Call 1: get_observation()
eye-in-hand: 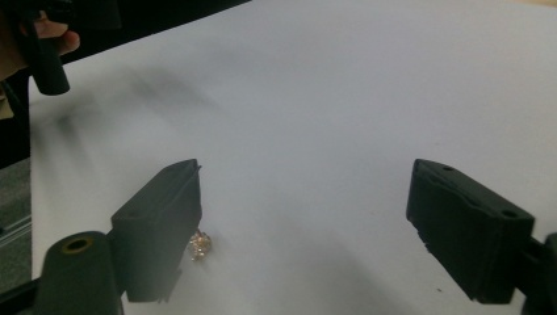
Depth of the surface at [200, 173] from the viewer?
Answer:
Approximately 19.7cm.
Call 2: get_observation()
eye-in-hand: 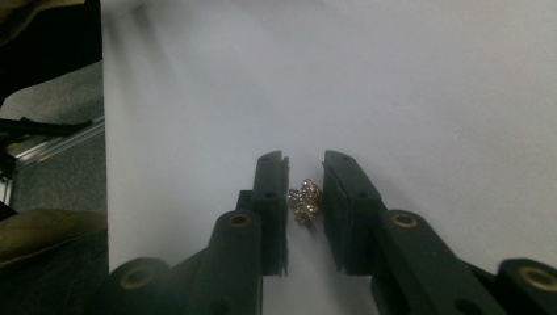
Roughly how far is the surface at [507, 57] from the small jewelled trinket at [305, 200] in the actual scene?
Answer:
Approximately 12.1cm.
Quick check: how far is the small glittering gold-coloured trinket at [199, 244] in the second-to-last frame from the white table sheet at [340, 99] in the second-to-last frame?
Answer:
Approximately 15.6cm.
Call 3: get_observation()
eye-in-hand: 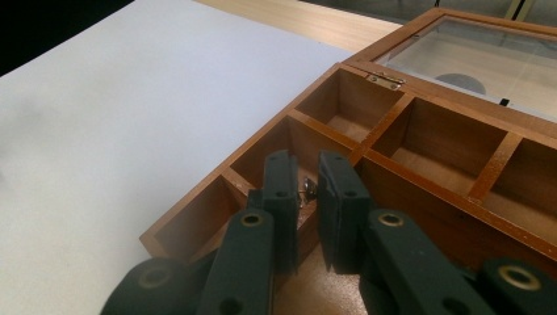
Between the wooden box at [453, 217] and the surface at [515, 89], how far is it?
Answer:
Approximately 19.7cm.
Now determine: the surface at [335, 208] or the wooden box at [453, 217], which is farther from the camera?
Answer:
The wooden box at [453, 217].
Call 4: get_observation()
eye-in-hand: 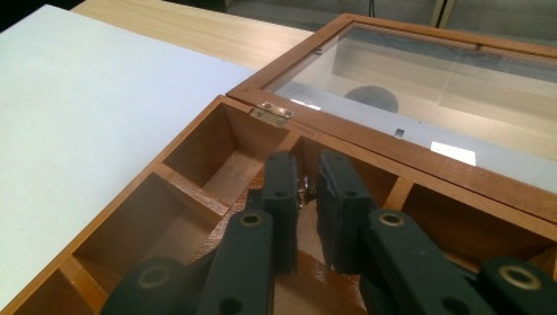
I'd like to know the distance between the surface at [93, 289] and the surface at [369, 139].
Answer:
Approximately 15.5cm.
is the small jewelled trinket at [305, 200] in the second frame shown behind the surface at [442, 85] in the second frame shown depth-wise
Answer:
No.
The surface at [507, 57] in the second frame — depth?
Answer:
Approximately 13.2cm.
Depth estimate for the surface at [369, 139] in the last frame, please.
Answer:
Approximately 15.8cm.
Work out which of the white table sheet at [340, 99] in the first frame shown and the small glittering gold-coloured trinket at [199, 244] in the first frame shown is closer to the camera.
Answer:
The small glittering gold-coloured trinket.
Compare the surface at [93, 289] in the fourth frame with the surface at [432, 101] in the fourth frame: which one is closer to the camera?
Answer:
The surface at [93, 289] in the fourth frame.
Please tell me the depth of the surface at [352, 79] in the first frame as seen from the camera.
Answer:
Approximately 25.3cm.
